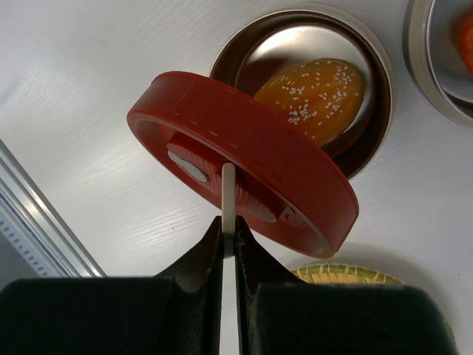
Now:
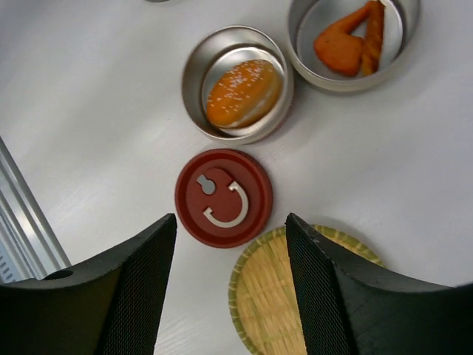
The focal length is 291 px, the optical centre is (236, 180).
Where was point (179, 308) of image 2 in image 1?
hidden
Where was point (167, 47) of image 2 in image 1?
out of view
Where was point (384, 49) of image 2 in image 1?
out of view
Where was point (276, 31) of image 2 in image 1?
out of view
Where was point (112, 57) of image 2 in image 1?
out of view
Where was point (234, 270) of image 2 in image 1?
hidden
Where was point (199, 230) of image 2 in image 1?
hidden
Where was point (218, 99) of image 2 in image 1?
hidden
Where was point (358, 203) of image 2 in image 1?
[436, 250]
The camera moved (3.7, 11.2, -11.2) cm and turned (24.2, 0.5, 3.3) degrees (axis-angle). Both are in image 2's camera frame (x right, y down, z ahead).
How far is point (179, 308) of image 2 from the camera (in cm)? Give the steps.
In image 1: hidden, so can't triangulate
Depth by eye ≈ 37.5 cm
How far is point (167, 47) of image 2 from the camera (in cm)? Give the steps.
In image 1: out of view, so can't triangulate
Depth by eye ≈ 35.4 cm
